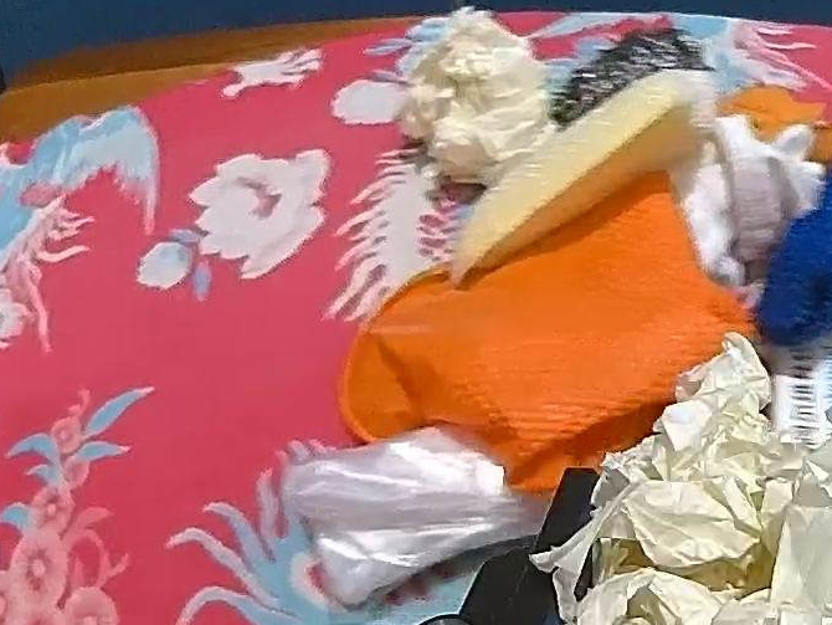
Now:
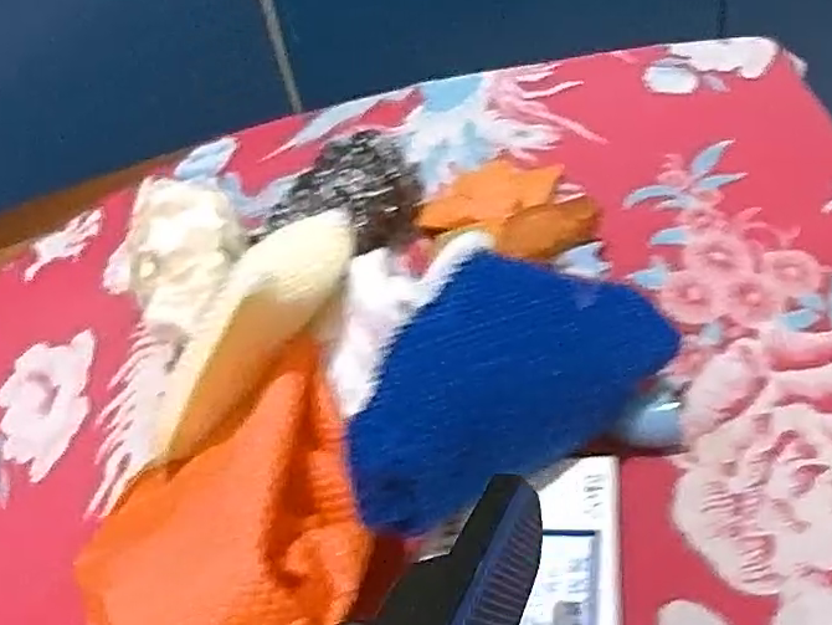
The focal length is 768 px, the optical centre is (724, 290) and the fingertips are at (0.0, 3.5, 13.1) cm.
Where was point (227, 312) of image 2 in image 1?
[628, 127]
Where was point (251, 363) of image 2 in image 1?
[609, 186]
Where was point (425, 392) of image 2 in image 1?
out of view
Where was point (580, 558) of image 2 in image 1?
out of view
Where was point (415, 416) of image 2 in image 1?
out of view
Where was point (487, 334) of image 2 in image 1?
out of view
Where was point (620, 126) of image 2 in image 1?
out of view
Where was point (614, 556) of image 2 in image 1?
out of view
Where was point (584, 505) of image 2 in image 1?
out of view
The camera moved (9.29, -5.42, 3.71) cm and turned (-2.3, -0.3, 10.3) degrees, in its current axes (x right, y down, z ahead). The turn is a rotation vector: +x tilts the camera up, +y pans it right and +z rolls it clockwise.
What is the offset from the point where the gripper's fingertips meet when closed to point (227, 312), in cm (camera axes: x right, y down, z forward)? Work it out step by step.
In image 1: (628, 127)
Lens distortion: too large to triangulate
Estimated depth ≈ 15.8 cm
Right of the camera ≈ -12.0 cm
Down from the camera ≈ 0.5 cm
Offset = (right, down, depth) - fingertips = (-12.0, 0.5, 15.8) - (0.0, 3.5, 13.1) = (-12.0, -3.0, 2.7) cm
Between the fingers? no
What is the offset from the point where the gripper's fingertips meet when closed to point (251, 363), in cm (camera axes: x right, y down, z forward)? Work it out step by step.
In image 1: (609, 186)
Lens distortion: too large to triangulate
Estimated depth ≈ 17.4 cm
Right of the camera ≈ -12.5 cm
Down from the camera ≈ 1.9 cm
Offset = (right, down, depth) - fingertips = (-12.5, 1.9, 17.4) - (0.0, 3.5, 13.1) = (-12.5, -1.6, 4.3) cm
Between the fingers? no
